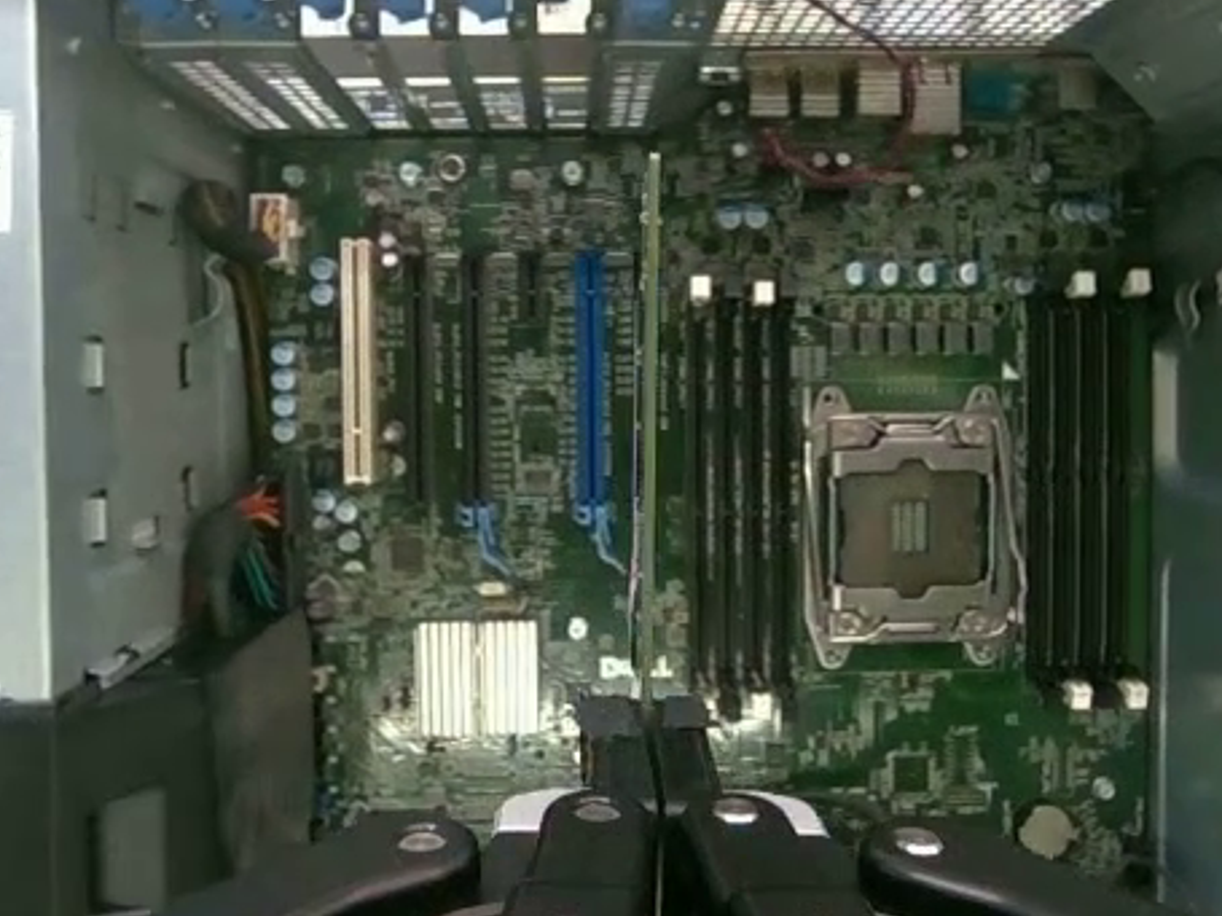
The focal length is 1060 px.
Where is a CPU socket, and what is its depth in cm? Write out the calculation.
Pixel: (914, 560)
Endpoints: (914, 415), (914, 640)
Size in the image = 640 - 415 = 225 px
Real size ≈ 8.2 cm
Depth = focal length * real size / size in the image = 1060 * 8.2 / 225 = 38.6 cm
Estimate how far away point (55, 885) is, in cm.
23.7
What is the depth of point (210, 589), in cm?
31.3
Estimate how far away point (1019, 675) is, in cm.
39.1
